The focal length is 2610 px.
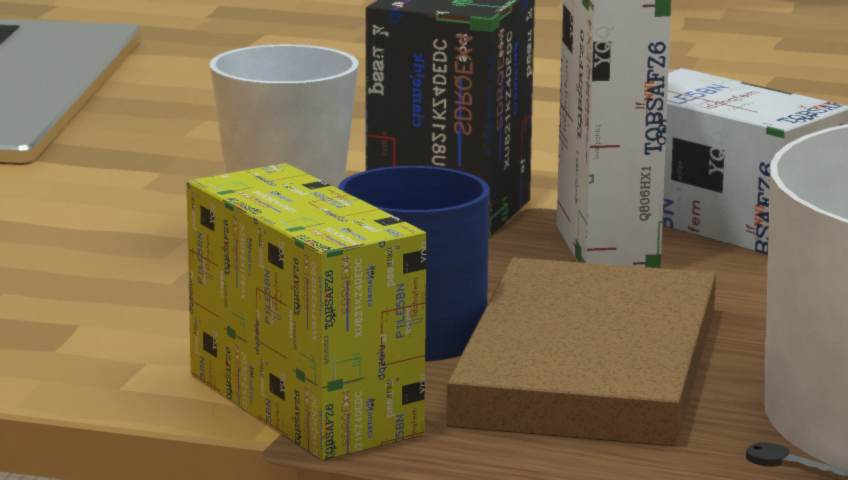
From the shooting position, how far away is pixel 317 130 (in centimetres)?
137.9

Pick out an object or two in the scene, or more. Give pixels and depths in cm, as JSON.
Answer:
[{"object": "box", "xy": [453, 92], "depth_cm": 142.9}]

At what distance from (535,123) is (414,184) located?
1.181 ft

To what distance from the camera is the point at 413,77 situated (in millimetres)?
1434

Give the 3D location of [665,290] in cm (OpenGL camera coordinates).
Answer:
(12.1, -2.5, -130.7)

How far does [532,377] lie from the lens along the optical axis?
1195mm

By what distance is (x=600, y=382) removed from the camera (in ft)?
3.90

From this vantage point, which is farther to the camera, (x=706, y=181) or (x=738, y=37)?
(x=738, y=37)

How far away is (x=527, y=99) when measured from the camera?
4.875 feet

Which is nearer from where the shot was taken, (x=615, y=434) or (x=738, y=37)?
(x=615, y=434)

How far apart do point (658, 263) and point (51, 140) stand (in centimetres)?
42.5

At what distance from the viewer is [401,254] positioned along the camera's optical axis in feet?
3.78

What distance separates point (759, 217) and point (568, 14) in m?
0.15

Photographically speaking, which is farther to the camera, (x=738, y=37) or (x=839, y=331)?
(x=738, y=37)

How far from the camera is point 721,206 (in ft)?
4.73

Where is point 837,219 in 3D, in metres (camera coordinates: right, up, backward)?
(0.178, 0.009, -1.123)

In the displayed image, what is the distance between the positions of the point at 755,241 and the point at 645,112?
0.12 metres

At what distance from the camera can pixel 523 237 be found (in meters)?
1.45
